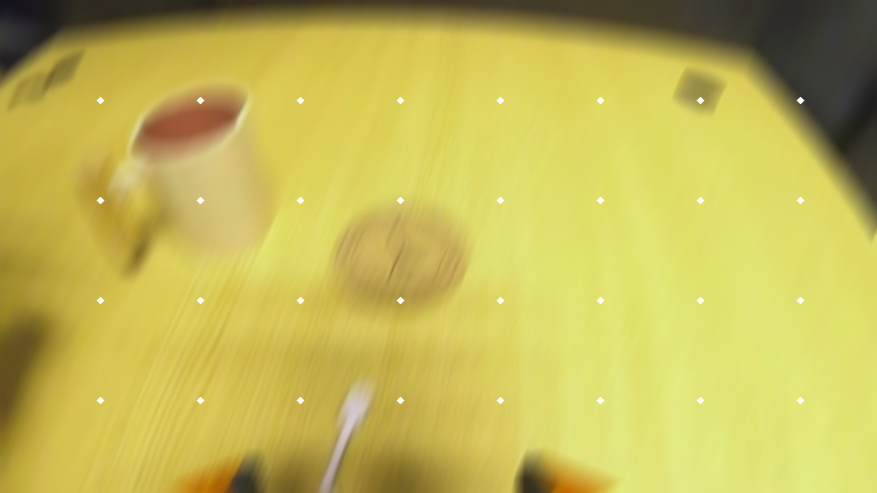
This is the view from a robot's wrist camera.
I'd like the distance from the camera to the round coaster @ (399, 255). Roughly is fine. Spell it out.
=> thirty-four centimetres
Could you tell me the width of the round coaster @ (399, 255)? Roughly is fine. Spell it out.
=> nine centimetres
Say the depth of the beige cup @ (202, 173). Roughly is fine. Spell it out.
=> thirty centimetres
